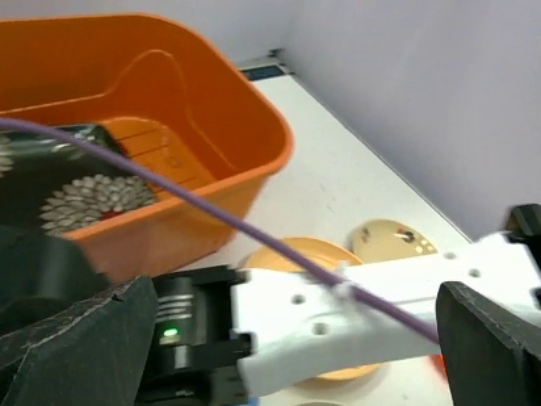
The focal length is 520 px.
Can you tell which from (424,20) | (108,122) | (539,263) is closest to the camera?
(539,263)

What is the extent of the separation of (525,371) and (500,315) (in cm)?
2.4

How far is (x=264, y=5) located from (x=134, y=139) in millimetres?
398

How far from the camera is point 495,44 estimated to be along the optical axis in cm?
76.8

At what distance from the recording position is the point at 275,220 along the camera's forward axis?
0.714 meters

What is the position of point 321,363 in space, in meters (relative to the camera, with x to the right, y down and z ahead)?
(0.029, 0.093, 0.291)

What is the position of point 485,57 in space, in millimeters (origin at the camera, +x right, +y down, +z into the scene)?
(332, -225, 784)

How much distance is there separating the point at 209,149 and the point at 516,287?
47.7cm

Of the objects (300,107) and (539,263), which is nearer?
(539,263)

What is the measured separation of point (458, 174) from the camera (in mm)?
869

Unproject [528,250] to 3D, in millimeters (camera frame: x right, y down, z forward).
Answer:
(159, 29, 304)

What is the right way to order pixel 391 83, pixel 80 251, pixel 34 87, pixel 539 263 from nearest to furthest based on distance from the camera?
1. pixel 80 251
2. pixel 539 263
3. pixel 34 87
4. pixel 391 83

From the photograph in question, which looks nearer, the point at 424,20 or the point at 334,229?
the point at 334,229

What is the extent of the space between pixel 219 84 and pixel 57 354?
57.1 cm

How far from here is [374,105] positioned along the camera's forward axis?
0.949 metres

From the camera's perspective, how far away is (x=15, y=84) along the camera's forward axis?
0.588 meters

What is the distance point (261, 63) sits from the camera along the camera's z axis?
1.026 meters

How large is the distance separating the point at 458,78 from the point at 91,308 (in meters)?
0.817

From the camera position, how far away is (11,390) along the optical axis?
0.084 metres

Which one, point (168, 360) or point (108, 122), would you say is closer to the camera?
point (168, 360)

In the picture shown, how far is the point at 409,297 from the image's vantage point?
28.2 centimetres

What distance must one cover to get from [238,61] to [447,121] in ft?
1.332

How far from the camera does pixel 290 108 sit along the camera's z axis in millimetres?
921
